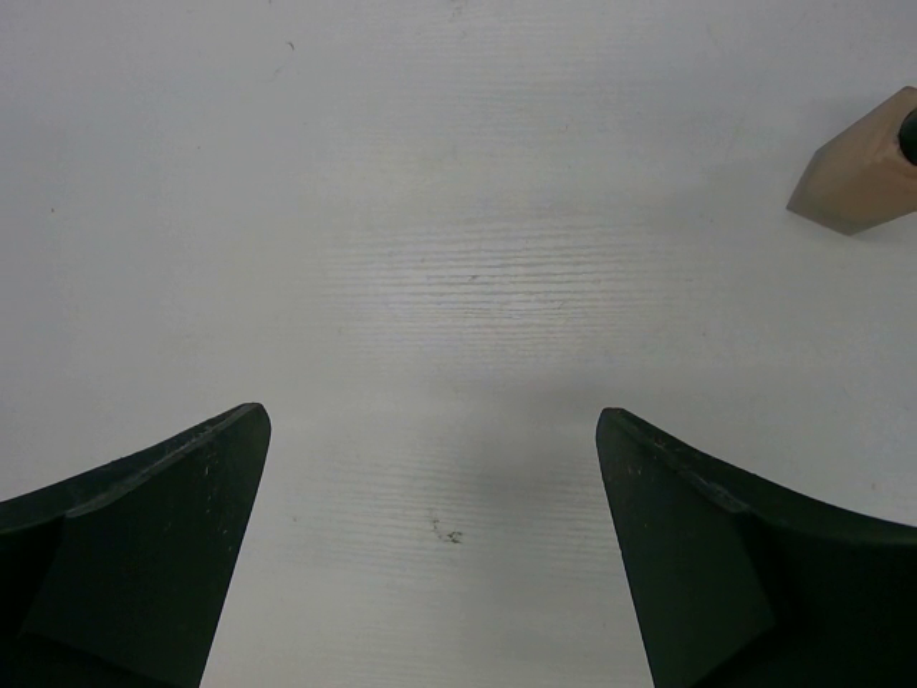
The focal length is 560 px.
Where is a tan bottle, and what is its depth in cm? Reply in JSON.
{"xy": [857, 175], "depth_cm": 20.6}
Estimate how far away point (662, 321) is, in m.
0.265
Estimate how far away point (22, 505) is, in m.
0.081
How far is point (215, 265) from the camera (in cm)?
29.8
